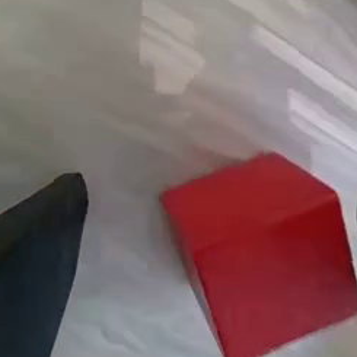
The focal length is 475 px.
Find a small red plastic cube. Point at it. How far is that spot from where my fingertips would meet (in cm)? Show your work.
Where the fingertips would meet: pixel (217, 209), depth ≈ 10.9 cm
Small red plastic cube: pixel (266, 254), depth ≈ 8.6 cm
Ahead = object depth − fingertip depth = 8.6 − 10.9 = -2.3 cm
Right of the fingertips ≈ 0.7 cm
Down from the fingertips ≈ 0.4 cm
Total distance = √(ahead² + right² + down²) = √((-2.3)² + 0.7² + 0.4²) = 2.4 cm
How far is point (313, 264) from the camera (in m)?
0.088
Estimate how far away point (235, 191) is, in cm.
10.1
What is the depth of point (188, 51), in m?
0.106
